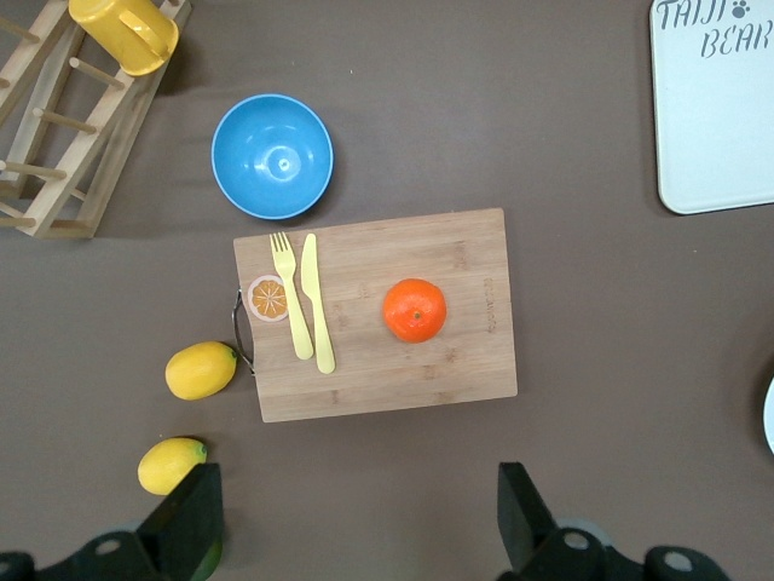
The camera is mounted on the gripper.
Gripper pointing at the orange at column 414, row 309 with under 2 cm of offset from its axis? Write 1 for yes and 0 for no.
0
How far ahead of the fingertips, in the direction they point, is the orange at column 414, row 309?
approx. 36.4 cm
